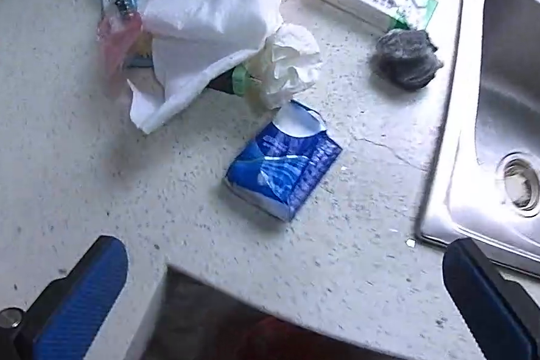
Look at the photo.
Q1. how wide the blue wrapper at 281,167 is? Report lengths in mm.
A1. About 53 millimeters

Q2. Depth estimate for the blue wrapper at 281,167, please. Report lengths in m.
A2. About 0.244 meters

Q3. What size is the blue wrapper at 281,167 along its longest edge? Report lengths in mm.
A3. About 78 millimeters

